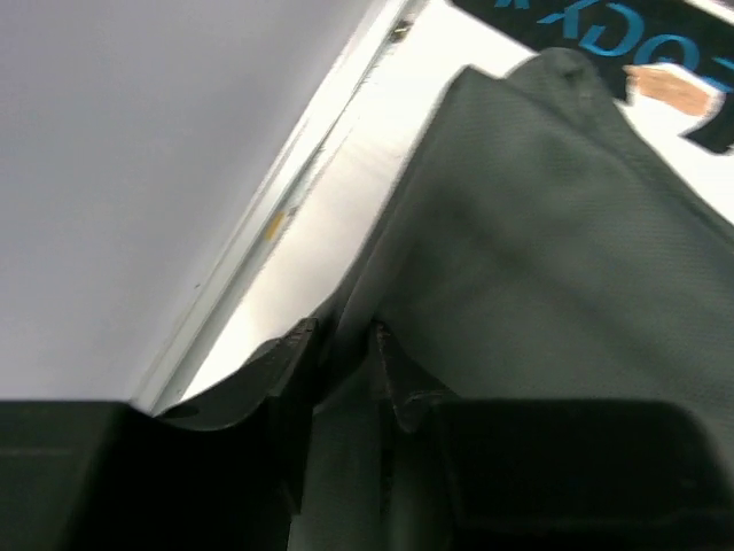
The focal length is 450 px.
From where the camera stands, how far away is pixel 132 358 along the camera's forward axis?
0.211m

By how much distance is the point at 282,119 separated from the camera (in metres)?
0.180

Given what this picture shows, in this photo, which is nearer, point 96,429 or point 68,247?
point 96,429

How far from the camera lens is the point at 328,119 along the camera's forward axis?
176 millimetres

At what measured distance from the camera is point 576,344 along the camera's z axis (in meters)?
0.141

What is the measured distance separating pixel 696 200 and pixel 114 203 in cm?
18.9

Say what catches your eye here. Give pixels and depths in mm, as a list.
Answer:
- black label [596, 29]: 144 mm

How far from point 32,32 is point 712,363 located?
198mm

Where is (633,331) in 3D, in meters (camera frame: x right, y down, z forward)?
(0.084, 0.016, 0.136)

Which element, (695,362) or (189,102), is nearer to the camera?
(695,362)

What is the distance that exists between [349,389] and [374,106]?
10.6cm

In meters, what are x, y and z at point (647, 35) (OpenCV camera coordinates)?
(0.091, -0.077, 0.140)

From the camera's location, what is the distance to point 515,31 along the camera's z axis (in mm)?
152

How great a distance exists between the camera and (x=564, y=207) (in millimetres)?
140

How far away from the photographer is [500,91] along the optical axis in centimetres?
14.5

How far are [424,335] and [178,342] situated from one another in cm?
11.8

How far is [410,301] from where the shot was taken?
15.7 centimetres

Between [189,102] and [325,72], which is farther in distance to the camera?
[325,72]
